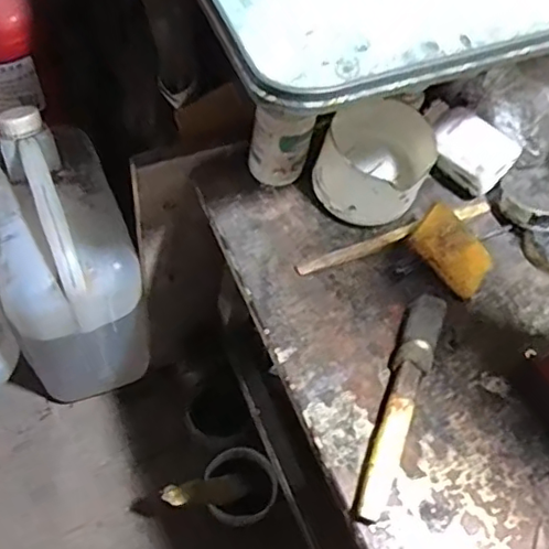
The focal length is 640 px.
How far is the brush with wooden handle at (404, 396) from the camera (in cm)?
48.5
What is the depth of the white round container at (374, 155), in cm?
55.0
